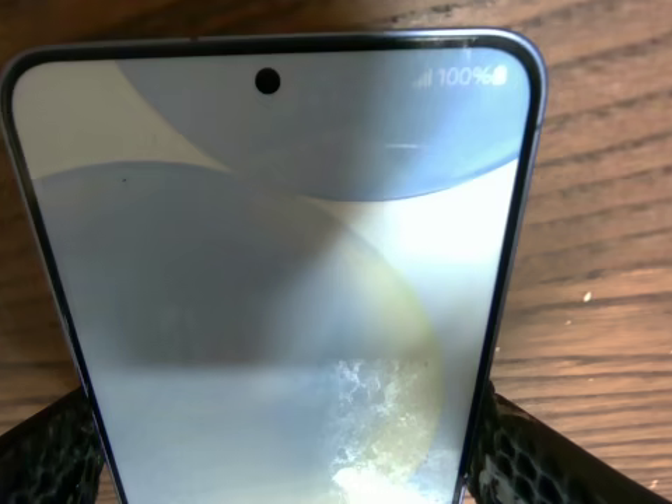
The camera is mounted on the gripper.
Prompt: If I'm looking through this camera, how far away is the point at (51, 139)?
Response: 6cm

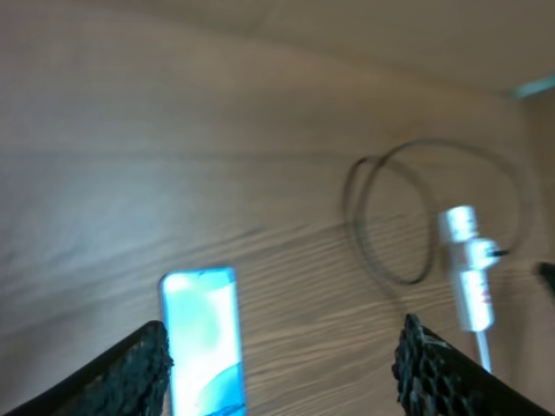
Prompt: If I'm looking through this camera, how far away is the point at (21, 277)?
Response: 32cm

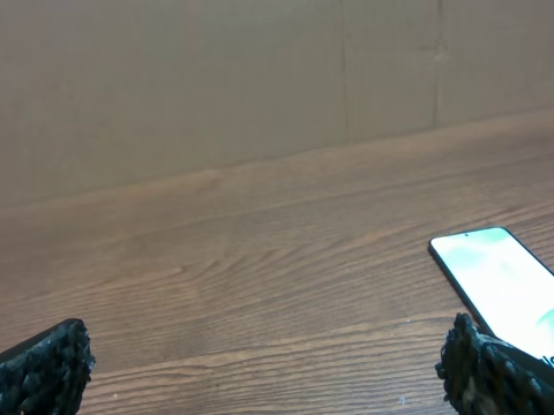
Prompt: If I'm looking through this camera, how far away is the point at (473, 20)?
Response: 55cm

